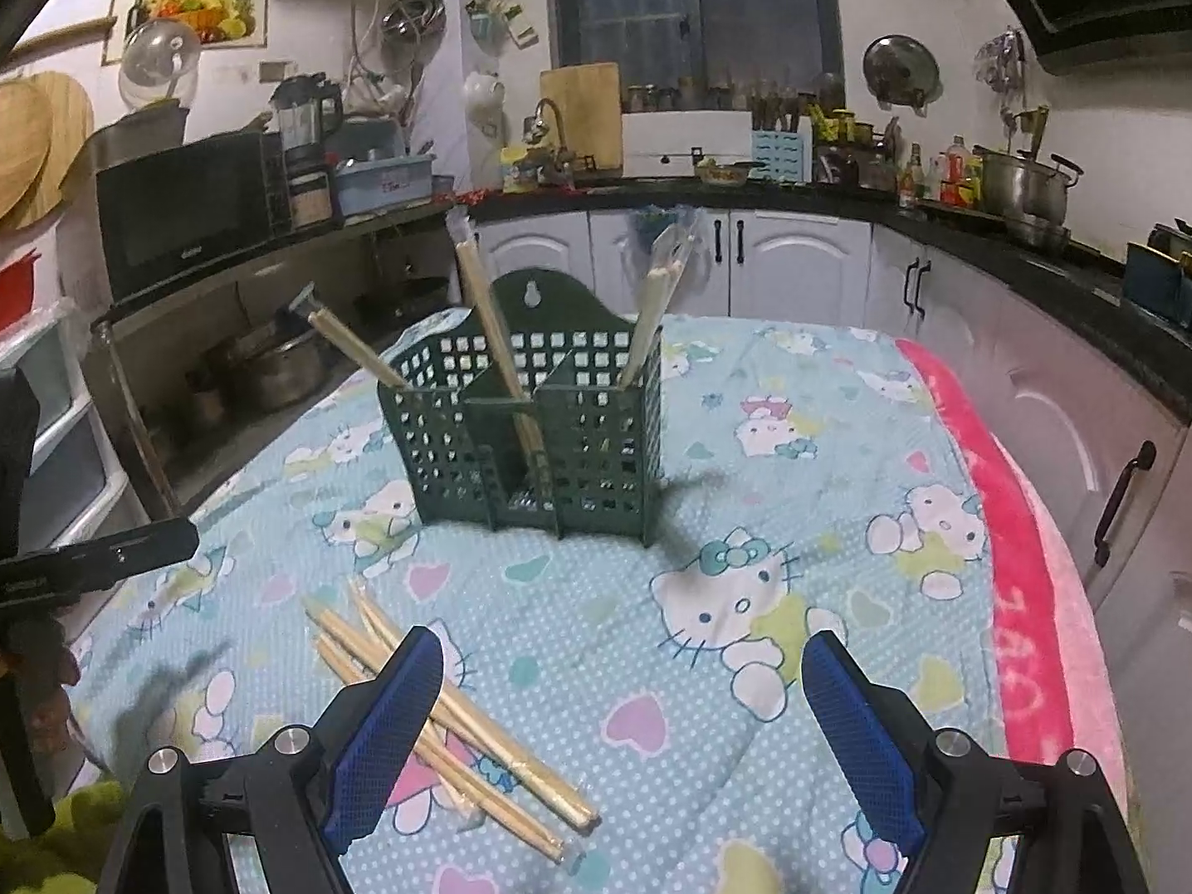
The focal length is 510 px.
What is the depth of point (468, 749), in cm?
21.3
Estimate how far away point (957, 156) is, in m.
1.026
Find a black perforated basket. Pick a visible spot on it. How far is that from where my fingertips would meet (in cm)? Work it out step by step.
Where the fingertips would meet: at (626, 642), depth ≈ 12.9 cm
Black perforated basket: at (592, 479), depth ≈ 31.2 cm
Forward = object depth - fingertip depth = 31.2 - 12.9 = 18.3 cm
Right of the fingertips ≈ -2.0 cm
Down from the fingertips ≈ -5.0 cm
Straight-line distance = √(forward² + right² + down²) = √(18.3² + (-2.0)² + (-5.0)²) = 19.1 cm
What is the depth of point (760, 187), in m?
1.379
